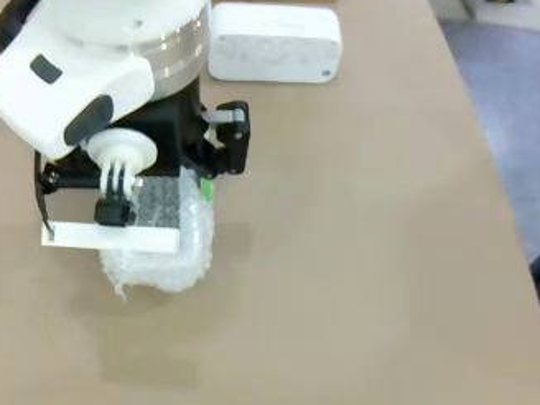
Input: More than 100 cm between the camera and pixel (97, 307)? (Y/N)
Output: N
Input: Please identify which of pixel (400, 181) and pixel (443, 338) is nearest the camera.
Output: pixel (443, 338)
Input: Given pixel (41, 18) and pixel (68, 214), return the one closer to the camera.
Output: pixel (41, 18)
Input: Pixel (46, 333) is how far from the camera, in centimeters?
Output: 46.1
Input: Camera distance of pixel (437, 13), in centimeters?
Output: 223.6
